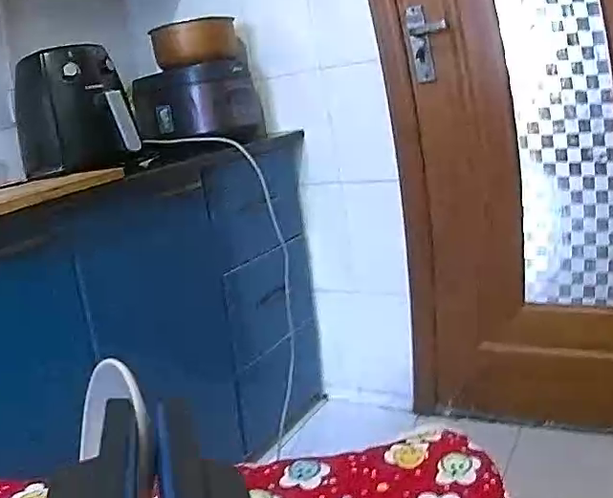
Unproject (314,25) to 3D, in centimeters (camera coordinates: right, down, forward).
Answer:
(4.2, -56.5, 142.9)

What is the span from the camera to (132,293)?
104.4cm

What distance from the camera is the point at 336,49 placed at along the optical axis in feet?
4.679

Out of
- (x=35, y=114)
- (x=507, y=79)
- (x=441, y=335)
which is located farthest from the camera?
(x=441, y=335)

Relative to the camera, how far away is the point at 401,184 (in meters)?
1.446

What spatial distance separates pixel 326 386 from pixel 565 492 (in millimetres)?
801

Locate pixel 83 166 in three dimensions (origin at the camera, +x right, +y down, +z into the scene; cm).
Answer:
(-45.5, -17.4, 114.4)

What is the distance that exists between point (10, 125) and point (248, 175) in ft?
2.018

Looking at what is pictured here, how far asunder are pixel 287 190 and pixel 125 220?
1.895 ft

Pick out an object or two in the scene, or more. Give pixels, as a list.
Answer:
- white spoon (110, 381)

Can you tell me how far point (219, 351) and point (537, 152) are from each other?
2.828 feet

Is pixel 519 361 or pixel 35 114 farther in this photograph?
pixel 519 361

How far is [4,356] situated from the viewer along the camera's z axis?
80.0 centimetres

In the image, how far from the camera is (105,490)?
83 millimetres

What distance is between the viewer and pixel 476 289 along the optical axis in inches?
56.32

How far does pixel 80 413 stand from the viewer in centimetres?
93.4

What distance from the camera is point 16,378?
820mm

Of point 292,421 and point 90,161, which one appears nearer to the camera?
point 90,161
